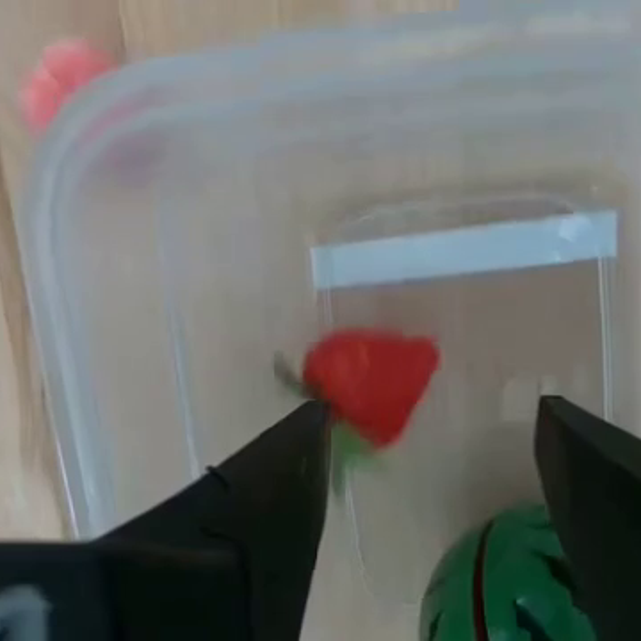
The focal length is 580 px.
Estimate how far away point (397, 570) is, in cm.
18.3
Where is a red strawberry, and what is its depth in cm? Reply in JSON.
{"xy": [367, 365], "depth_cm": 15.7}
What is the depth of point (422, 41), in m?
0.149
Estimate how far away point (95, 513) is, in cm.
19.8
